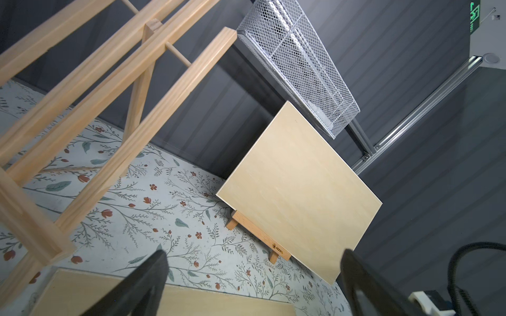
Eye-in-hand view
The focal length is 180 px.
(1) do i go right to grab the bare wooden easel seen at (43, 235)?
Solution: No.
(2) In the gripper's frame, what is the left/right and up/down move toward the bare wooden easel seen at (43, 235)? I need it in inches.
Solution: Left 7.3 in, then down 1.5 in.
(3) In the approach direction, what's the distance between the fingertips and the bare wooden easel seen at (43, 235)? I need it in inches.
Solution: 1.9 in.
